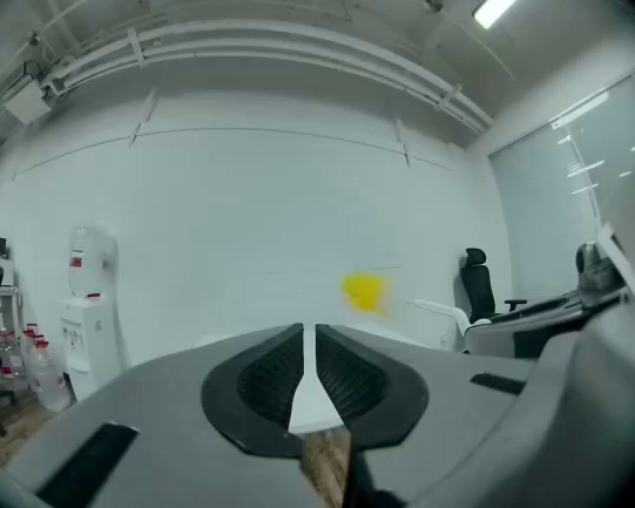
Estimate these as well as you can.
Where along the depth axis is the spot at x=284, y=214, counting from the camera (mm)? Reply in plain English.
The distance between the lens and the spot at x=284, y=214 is 1105 mm.

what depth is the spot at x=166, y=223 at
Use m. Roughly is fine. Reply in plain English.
The depth of the spot at x=166, y=223 is 0.89 m.

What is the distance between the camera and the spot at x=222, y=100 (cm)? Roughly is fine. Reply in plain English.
The spot at x=222, y=100 sits 105 cm from the camera.

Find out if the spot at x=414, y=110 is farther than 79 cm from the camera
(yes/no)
yes

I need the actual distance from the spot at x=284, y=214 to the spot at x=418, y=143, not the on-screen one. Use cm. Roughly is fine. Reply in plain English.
Going straight from the spot at x=284, y=214 to the spot at x=418, y=143 covers 165 cm.

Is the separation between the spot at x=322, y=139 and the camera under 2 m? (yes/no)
yes

